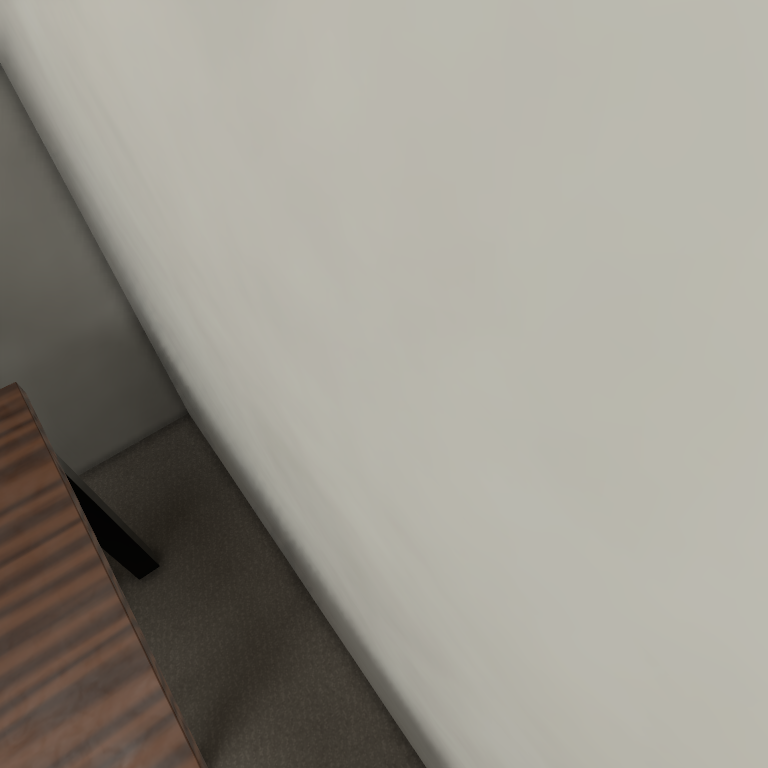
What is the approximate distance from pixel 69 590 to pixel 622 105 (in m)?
0.903

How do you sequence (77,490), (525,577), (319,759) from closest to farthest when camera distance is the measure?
(525,577), (77,490), (319,759)

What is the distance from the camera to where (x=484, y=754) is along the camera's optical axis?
0.549 m

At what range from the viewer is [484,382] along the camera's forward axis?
0.182 m

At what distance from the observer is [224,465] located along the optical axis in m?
1.704

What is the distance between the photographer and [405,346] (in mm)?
217

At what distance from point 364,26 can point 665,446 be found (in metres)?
0.121

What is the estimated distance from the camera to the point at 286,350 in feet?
1.216

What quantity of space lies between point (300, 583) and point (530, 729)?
1.248 m

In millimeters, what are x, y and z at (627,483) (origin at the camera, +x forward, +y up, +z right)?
(148, -25, 62)

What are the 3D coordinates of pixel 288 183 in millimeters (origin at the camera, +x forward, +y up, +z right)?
(228, 79, -38)

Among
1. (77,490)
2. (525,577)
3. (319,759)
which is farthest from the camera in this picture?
(319,759)

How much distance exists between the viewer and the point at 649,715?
20.8 cm

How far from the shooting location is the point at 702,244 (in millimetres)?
97

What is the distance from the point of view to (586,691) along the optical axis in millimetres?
247

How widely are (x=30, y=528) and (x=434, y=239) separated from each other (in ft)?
2.955

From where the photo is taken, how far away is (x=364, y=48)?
145 mm

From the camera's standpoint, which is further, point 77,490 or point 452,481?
point 77,490

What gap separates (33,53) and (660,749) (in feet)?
2.541

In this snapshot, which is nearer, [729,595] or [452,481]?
[729,595]

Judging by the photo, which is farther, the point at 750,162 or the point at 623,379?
the point at 623,379

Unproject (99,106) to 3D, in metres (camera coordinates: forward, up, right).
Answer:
(0.461, 0.220, -0.226)

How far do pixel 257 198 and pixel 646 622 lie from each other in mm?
228
